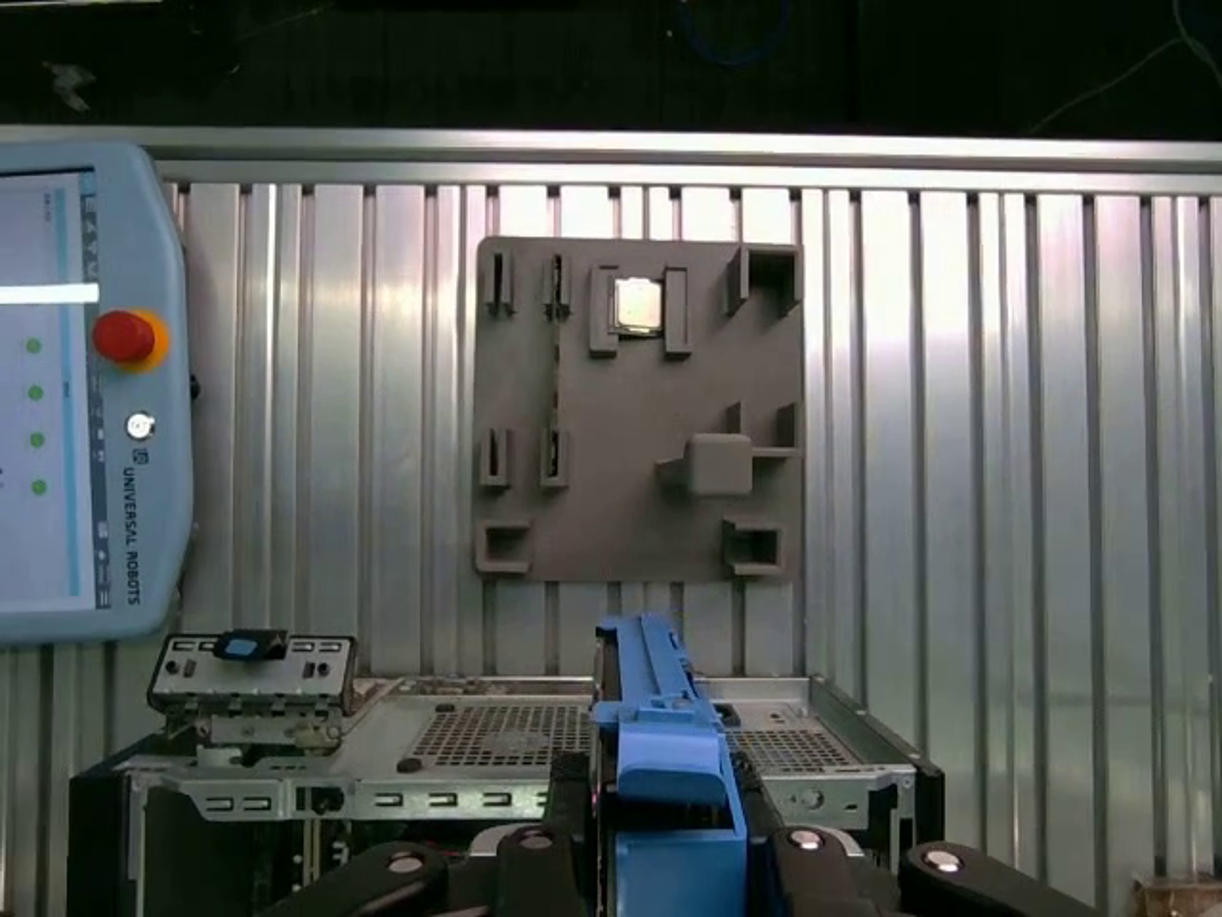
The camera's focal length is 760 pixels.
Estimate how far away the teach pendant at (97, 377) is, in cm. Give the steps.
Physical size ~ 29.1 cm
Edge pixels: (97, 142), (97, 639)
Size in pixels = 639 - 142 = 497 px
Distance from the camera = focal length * physical size / size in pixels = 760 * 29.1 / 497 = 44.5 cm
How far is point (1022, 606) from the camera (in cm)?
49.1
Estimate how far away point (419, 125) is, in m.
1.309
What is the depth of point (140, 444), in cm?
43.4
